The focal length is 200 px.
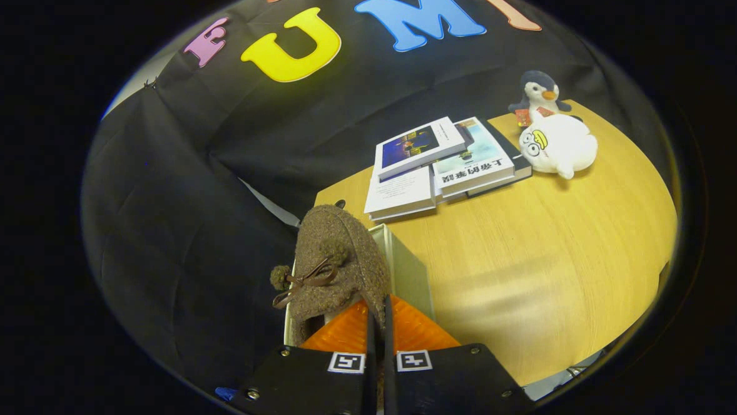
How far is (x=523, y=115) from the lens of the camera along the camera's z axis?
1.137 ft

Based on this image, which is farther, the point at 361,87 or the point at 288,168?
the point at 288,168

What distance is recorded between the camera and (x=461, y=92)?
0.536 m

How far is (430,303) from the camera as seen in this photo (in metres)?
0.321

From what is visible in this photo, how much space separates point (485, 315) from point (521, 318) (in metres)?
0.067

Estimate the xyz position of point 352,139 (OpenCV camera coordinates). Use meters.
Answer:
(-0.062, -0.291, 0.733)

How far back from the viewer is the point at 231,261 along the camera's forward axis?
67.3 centimetres

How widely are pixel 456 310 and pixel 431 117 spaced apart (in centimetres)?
67.1

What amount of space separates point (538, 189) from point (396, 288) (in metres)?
0.376

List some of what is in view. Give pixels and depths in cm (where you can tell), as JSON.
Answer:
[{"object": "white storage box", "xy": [406, 266], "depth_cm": 27.3}, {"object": "white plush toy", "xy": [557, 146]}, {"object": "brown felt shoe", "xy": [336, 260], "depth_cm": 14.7}, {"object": "wooden table", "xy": [538, 266], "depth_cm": 24.6}, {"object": "penguin plush", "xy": [539, 92]}]

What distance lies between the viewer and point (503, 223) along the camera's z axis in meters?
0.335

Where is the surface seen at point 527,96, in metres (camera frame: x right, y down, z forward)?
(0.377, -0.325, 0.309)

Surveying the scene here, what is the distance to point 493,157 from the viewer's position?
361 mm

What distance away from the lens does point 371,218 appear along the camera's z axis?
498 mm

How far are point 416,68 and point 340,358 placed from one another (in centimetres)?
74.1

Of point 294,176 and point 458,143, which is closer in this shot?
point 458,143

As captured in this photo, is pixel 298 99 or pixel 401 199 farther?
pixel 298 99

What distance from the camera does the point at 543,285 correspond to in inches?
8.73
